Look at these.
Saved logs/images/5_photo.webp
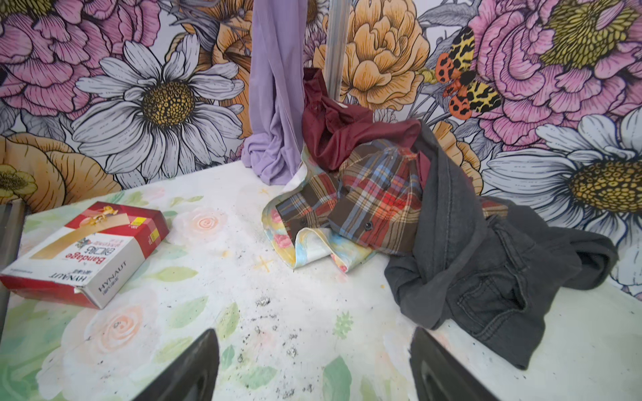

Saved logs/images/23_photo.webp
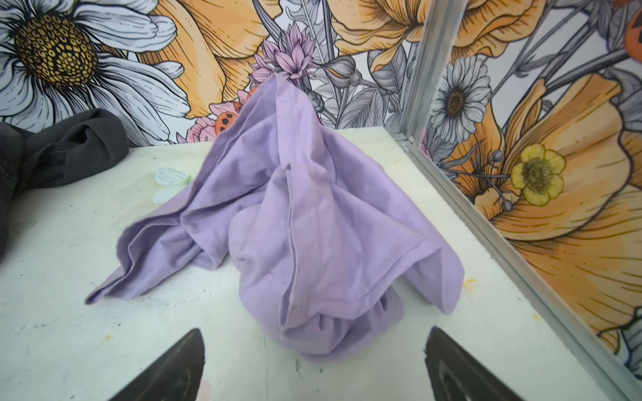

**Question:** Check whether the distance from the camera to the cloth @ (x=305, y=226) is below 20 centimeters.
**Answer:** yes

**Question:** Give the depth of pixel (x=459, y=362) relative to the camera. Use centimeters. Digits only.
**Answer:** 7.3

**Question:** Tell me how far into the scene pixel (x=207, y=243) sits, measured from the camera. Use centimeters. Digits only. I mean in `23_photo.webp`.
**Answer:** 20.4

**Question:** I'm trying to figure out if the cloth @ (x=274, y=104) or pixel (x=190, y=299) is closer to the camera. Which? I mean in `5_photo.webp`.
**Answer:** pixel (x=190, y=299)

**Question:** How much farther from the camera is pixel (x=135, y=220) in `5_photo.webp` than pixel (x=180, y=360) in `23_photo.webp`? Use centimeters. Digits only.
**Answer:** 24.9

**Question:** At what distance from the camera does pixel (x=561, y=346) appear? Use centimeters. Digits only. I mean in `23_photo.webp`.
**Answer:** 17.2

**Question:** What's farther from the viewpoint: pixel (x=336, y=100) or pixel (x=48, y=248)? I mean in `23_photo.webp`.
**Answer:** pixel (x=336, y=100)

